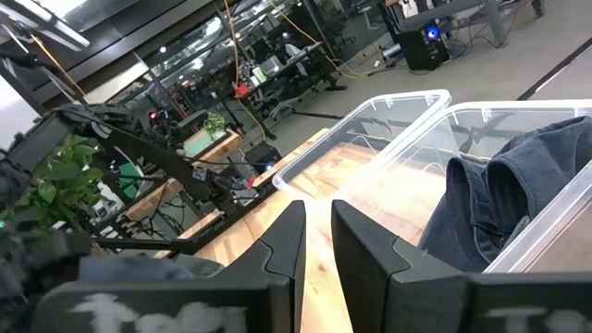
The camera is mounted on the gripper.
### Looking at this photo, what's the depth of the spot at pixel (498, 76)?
96.3 in.

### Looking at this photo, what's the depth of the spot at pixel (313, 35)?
187.0 in.

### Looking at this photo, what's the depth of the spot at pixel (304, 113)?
180.2 in.

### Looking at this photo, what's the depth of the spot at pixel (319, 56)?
189.2 in.

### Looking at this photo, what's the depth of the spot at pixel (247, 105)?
180.4 in.

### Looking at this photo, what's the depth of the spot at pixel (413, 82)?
132.8 in.

